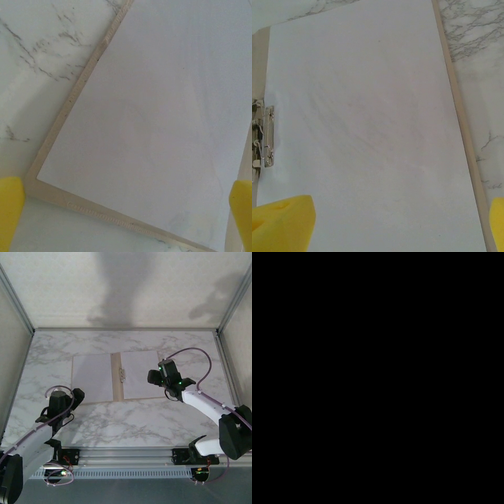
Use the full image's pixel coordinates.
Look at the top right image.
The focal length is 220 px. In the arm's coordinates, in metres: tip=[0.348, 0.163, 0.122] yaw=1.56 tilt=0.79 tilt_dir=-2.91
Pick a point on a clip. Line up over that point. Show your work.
Clip: at (258, 140)
Where the gripper would land: (432, 203)
Error right in the picture ≈ -0.192 m
Error up in the picture ≈ 0.067 m
Picture right, in the arm's axes = (cos(yaw), sin(yaw)) = (cos(1.56), sin(1.56)) = (0.011, 1.000)
Picture up, in the arm's axes = (-sin(yaw), cos(yaw)) = (-1.000, 0.011)
Move = error right · picture right + error up · picture up = -0.192 · (0.011, 1.000) + 0.067 · (-1.000, 0.011) = (-0.069, -0.191) m
New position = tip + move = (0.348, 0.163) + (-0.069, -0.191) = (0.279, -0.028) m
Length of the move = √((-0.069)² + (-0.191)²) = 0.203 m
Lined up before moving (within 0.02 m)? 0.203 ≥ 0.02, so no
